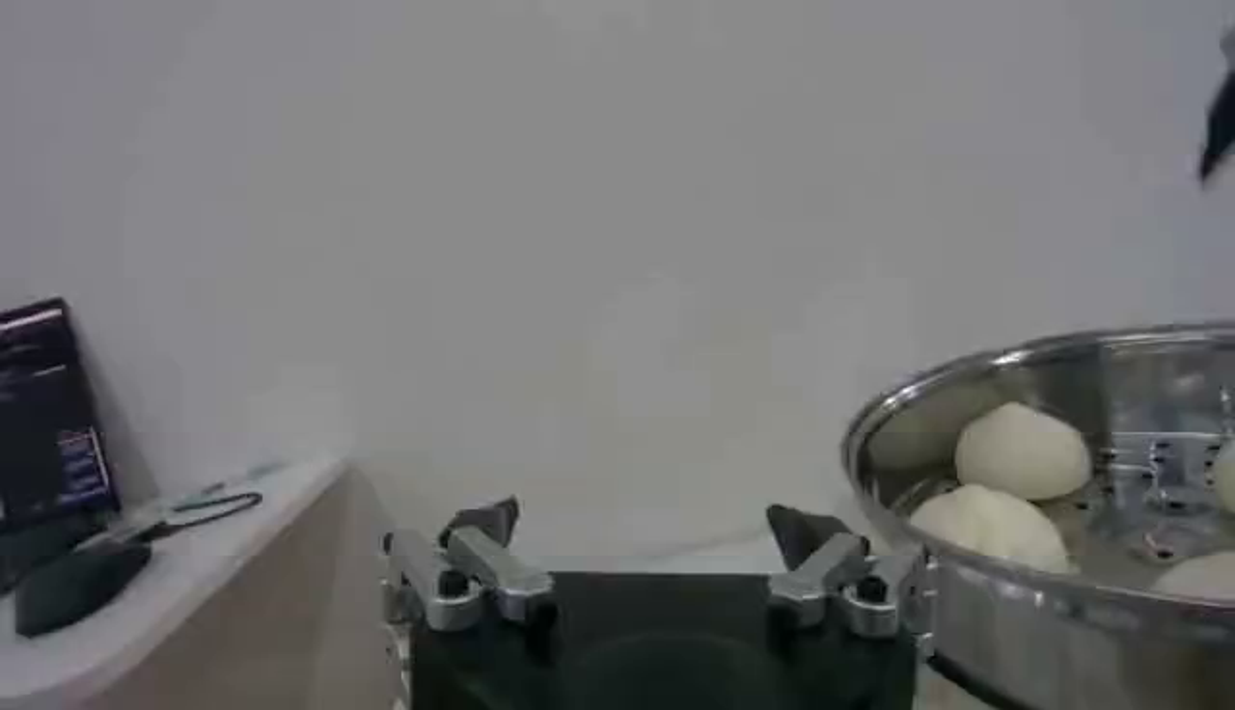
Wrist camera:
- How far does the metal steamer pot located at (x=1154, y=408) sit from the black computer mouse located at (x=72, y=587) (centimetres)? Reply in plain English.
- My estimate is 80.6 cm.
